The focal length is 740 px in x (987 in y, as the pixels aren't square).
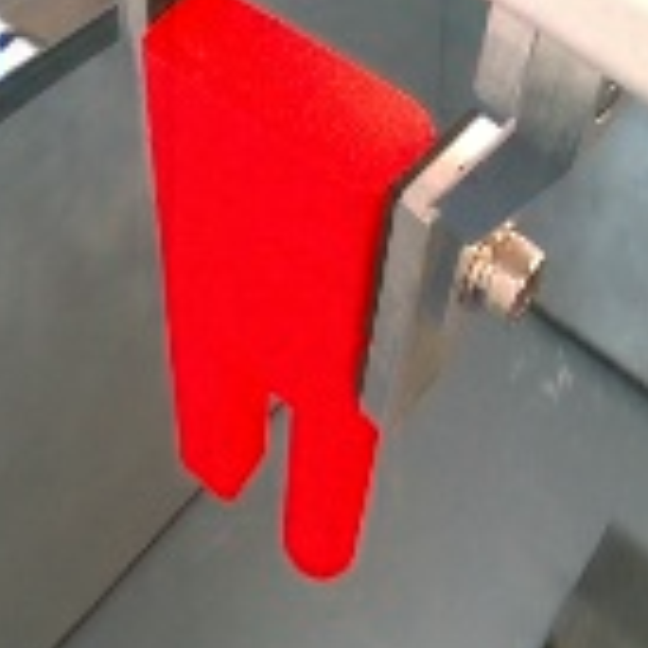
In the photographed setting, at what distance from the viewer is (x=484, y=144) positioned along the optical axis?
0.361ft

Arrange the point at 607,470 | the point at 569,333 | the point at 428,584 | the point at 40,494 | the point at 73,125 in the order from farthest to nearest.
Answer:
the point at 569,333
the point at 607,470
the point at 428,584
the point at 73,125
the point at 40,494

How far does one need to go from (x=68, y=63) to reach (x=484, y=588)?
35.1cm

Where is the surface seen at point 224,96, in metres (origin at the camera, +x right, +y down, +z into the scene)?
(-0.017, -0.029, 0.129)

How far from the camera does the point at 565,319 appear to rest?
58.6 cm

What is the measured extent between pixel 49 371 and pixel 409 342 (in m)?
0.339

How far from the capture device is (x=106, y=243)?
1.454 ft

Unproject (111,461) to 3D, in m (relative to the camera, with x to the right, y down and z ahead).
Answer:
(-0.130, 0.063, 0.437)

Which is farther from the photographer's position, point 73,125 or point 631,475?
point 631,475

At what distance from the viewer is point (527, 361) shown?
1.878 feet

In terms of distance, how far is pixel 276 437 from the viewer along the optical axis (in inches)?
20.19

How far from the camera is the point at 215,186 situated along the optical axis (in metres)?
0.140

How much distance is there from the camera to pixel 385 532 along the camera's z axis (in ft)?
1.583

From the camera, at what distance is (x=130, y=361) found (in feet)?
1.473

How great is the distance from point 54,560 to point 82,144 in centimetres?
18.6

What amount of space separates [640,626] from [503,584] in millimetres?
78

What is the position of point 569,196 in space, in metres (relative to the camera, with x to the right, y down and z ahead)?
(0.183, -0.070, 0.589)

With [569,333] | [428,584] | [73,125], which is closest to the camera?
[73,125]

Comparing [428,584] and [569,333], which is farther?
[569,333]

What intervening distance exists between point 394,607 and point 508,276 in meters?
0.367

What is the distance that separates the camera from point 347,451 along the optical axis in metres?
0.157

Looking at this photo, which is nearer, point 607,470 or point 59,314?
point 59,314

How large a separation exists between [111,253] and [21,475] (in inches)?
4.48
